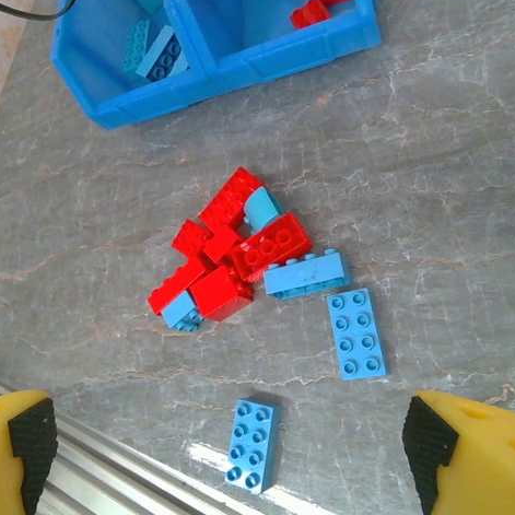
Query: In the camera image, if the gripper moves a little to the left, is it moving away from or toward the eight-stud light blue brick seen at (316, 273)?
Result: Away from
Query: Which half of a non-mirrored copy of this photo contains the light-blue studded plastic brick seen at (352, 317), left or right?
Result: Right
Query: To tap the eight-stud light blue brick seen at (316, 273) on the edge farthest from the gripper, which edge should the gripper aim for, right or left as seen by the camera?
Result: Right
